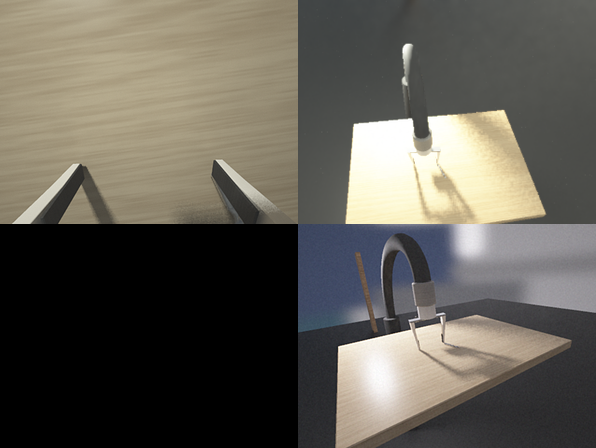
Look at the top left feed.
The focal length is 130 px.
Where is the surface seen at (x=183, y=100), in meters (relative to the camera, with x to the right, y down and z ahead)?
(0.022, -0.007, 0.084)

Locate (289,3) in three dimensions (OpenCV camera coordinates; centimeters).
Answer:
(7.7, -6.0, 7.6)

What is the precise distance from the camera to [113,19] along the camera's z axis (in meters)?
0.071

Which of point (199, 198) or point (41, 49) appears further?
point (199, 198)

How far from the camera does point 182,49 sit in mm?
77

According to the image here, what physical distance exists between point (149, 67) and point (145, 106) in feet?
0.077

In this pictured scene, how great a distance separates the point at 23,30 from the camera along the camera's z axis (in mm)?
69

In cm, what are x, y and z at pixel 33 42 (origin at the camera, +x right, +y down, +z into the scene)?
(-6.3, -3.8, 7.1)

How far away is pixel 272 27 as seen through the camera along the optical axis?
0.256ft

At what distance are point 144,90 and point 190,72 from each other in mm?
30

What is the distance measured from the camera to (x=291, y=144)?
0.096 metres

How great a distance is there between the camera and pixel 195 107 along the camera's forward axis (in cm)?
8.5

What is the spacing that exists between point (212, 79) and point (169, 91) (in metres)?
0.027

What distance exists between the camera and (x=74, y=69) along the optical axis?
0.075m

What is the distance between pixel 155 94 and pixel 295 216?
161 mm

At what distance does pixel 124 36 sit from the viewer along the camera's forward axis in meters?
0.074

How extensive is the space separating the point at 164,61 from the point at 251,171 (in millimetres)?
103

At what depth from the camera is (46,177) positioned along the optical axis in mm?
89

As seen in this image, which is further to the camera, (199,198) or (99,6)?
(199,198)

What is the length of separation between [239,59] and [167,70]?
0.043 m
